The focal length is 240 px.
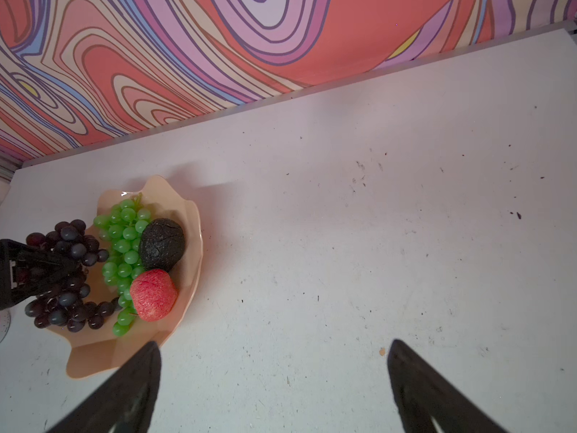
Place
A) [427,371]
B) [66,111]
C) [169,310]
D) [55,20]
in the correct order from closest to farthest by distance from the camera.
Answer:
[427,371] → [169,310] → [55,20] → [66,111]

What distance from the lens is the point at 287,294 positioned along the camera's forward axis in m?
0.317

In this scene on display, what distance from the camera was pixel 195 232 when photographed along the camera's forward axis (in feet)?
1.078

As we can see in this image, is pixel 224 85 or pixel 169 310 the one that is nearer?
pixel 169 310

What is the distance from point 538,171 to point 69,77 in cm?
73.1

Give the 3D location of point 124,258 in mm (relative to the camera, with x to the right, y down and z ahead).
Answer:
(-235, 56, 329)

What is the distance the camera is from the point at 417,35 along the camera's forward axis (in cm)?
40.0

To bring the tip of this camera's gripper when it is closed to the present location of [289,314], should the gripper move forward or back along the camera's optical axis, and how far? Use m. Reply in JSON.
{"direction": "forward", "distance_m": 0.213}

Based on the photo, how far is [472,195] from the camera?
0.314 m

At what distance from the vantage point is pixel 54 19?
0.342 meters

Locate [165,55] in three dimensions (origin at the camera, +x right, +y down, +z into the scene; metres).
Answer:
(-0.211, -0.258, 0.398)

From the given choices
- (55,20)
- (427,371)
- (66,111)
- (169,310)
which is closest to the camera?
(427,371)

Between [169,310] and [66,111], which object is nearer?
[169,310]

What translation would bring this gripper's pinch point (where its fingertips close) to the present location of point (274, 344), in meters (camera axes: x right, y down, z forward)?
(-0.010, 0.098, 0.204)

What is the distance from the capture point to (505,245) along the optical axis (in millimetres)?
287

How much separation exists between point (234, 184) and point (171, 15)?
0.254 meters

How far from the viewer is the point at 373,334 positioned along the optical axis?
0.923 feet

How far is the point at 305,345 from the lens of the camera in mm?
292

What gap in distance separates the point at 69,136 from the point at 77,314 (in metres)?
0.450

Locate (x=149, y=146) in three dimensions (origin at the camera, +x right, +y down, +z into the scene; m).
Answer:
(-0.288, -0.135, 0.480)

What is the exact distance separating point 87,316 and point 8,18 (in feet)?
1.434

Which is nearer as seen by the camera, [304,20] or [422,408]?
[422,408]

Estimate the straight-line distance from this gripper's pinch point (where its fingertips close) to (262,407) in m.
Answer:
0.241

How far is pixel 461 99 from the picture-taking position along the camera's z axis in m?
0.365

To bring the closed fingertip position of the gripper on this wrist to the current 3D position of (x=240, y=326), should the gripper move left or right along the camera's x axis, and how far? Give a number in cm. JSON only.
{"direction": "left", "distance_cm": 5.7}

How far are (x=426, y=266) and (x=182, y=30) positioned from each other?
1.541ft

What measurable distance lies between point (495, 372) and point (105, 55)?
2.182ft
